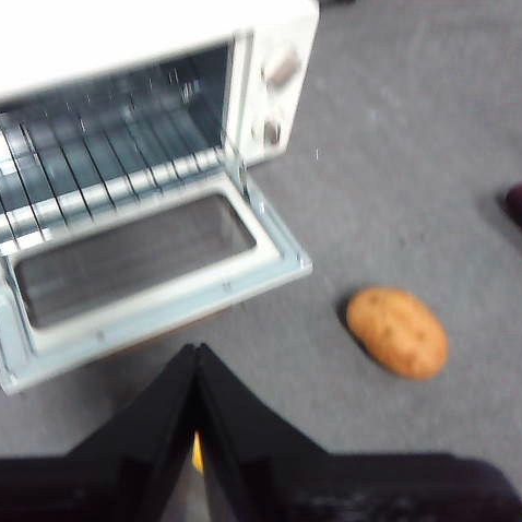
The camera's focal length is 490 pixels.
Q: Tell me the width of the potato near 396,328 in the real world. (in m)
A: 0.064 metres
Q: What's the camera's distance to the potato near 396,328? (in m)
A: 0.424 metres
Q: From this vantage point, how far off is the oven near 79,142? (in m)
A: 0.562 metres
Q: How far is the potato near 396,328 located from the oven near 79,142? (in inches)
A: 15.1 inches
